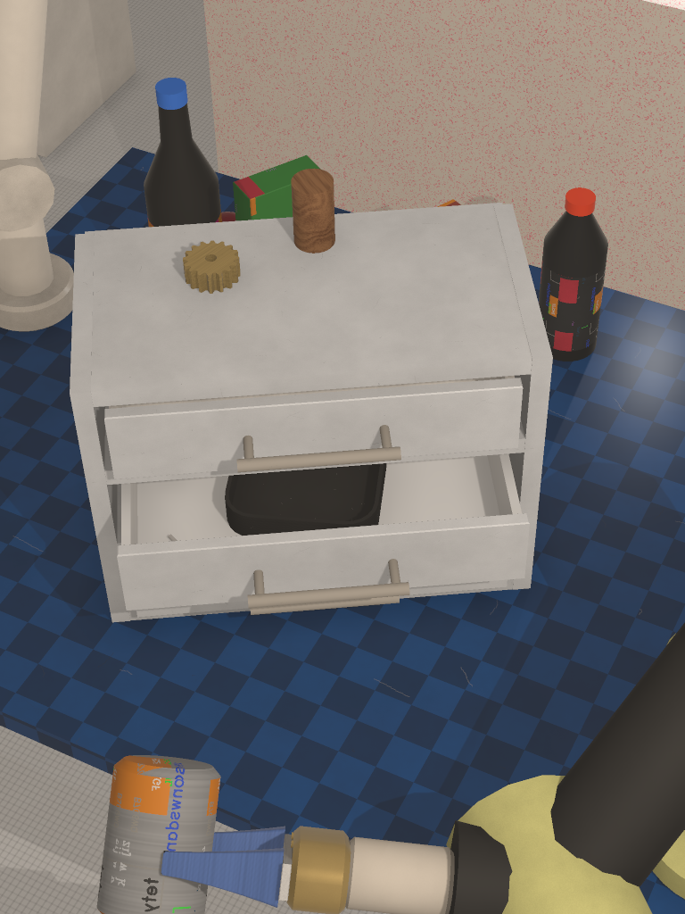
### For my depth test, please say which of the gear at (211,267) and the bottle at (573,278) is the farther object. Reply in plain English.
The bottle is further.

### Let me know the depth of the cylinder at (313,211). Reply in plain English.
Its depth is about 4.6 ft.

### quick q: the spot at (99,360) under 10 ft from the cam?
yes

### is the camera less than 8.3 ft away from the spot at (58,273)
yes

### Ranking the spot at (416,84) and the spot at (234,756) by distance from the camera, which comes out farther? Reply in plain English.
Looks like the spot at (416,84).

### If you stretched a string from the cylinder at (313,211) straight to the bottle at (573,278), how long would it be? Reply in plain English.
Just about 1.2 ft.

